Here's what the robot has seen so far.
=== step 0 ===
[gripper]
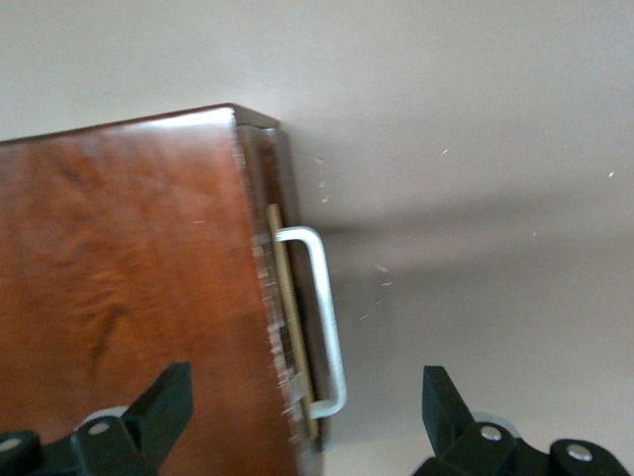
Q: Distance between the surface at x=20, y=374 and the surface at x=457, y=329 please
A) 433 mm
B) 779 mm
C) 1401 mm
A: A)
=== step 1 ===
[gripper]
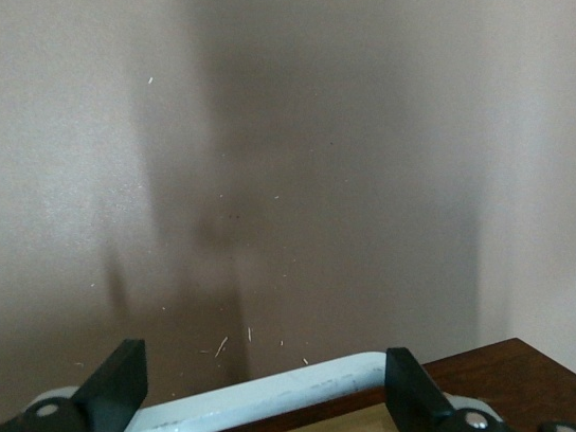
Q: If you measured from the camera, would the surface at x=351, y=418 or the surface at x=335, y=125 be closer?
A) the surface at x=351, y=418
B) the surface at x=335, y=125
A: A)
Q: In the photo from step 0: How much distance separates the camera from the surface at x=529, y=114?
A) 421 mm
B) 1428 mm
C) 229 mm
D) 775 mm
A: A)
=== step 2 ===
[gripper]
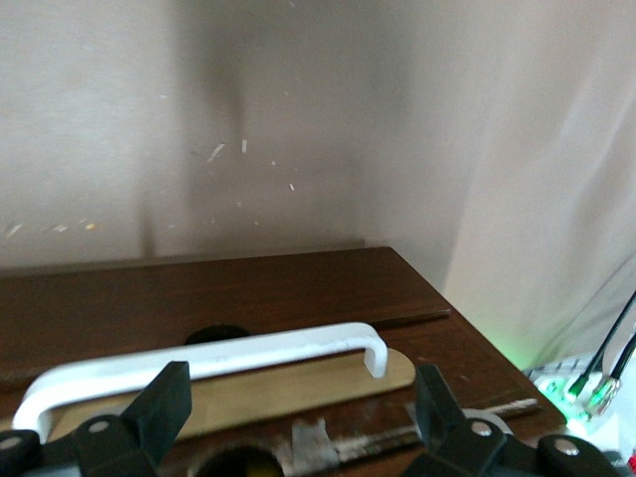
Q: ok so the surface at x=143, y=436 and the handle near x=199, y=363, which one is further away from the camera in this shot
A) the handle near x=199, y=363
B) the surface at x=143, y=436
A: A)
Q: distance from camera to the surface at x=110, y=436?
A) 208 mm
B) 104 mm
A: B)
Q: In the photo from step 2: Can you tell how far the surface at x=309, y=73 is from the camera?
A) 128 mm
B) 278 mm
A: B)
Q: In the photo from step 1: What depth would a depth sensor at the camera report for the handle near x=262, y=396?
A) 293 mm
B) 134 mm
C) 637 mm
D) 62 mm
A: B)
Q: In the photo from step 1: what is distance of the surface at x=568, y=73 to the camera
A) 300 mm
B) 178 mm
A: A)
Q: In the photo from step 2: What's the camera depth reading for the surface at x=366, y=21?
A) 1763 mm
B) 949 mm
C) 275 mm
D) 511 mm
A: C)
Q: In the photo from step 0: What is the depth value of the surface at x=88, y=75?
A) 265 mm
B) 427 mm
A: B)
